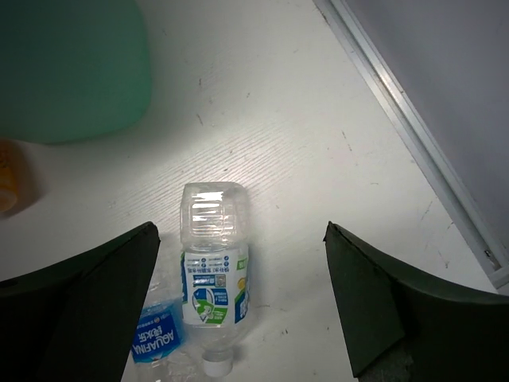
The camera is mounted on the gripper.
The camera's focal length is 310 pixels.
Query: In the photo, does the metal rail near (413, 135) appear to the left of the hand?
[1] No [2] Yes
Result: 1
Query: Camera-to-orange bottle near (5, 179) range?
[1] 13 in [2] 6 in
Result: 1
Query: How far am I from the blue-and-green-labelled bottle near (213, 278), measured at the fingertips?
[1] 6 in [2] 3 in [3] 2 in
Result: 1
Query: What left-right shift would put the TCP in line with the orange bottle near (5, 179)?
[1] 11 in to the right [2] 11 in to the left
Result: 2
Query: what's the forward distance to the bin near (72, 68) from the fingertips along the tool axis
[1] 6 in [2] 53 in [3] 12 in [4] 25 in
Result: 1
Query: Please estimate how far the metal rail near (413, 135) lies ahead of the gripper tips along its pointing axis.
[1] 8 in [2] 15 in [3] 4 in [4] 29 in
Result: 1
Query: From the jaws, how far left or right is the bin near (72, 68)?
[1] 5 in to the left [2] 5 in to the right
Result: 1
